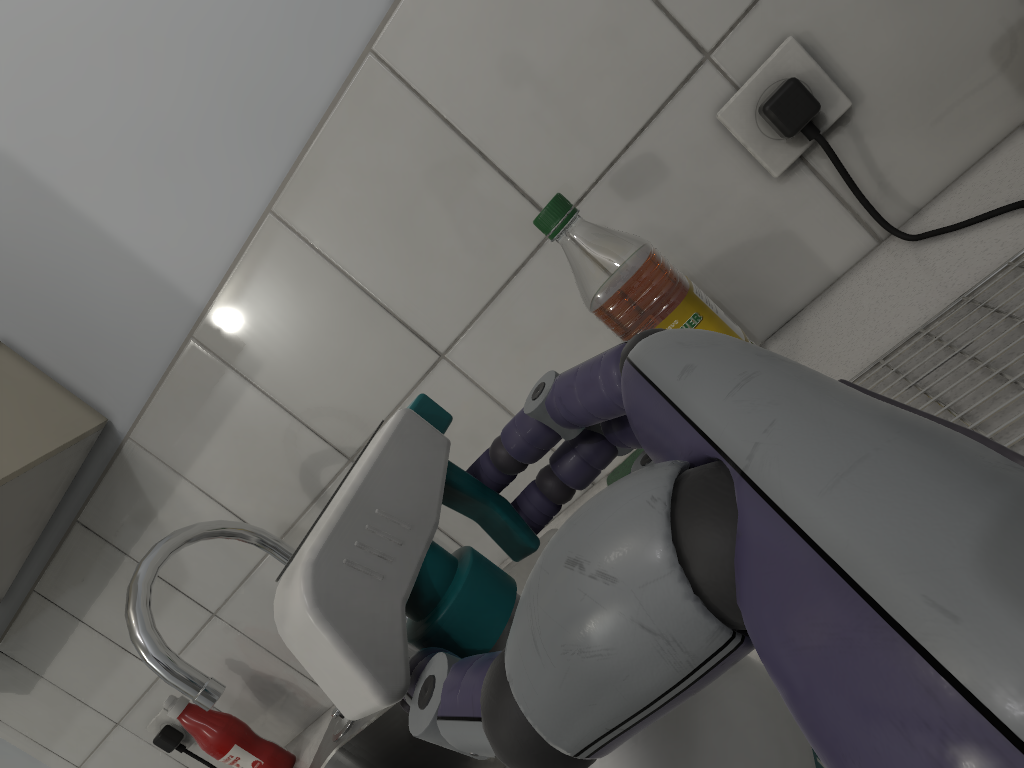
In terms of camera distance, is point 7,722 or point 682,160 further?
point 7,722

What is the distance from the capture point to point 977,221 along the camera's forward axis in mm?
452

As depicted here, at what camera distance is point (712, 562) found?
7.5 cm

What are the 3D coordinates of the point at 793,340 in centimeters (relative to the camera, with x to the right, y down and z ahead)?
(28.6, -4.4, 55.9)

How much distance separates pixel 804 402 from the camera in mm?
78

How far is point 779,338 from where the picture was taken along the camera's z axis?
0.584m

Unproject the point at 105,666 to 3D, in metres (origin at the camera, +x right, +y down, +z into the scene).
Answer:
(-0.718, 0.499, 0.972)

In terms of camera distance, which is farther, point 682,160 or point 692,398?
point 682,160

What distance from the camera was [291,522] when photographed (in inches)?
31.06

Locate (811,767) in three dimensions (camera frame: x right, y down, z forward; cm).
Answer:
(10.1, 12.9, 18.5)

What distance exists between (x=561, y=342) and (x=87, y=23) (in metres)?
0.598

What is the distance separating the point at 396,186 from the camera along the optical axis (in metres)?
0.589

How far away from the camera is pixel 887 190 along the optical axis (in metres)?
0.531

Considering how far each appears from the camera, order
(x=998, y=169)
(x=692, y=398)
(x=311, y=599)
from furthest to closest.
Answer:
(x=998, y=169), (x=311, y=599), (x=692, y=398)

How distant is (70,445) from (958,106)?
1058 millimetres

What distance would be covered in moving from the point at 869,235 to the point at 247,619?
99.5 centimetres

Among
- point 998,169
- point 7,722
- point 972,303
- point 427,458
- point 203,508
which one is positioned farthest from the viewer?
point 7,722

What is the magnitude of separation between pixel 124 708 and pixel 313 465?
28.02 inches

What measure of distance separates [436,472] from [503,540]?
40 millimetres

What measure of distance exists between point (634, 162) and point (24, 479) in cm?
80.6

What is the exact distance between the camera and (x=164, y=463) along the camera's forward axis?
0.780 metres

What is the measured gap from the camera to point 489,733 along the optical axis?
0.099 m

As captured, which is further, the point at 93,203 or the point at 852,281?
the point at 93,203
